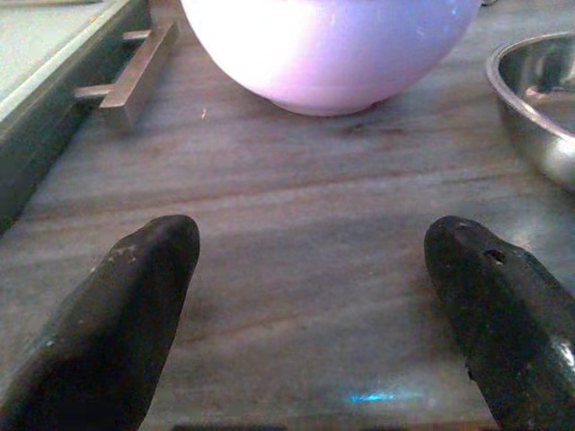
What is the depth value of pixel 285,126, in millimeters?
About 171 millimeters.

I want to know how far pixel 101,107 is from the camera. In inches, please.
6.1 inches.

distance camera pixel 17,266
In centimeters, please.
Its depth is about 11.4 centimeters.

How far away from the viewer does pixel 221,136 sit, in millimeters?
Roughly 166 millimeters.

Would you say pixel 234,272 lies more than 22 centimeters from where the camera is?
No.

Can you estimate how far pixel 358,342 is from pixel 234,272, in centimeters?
~4.1 centimeters

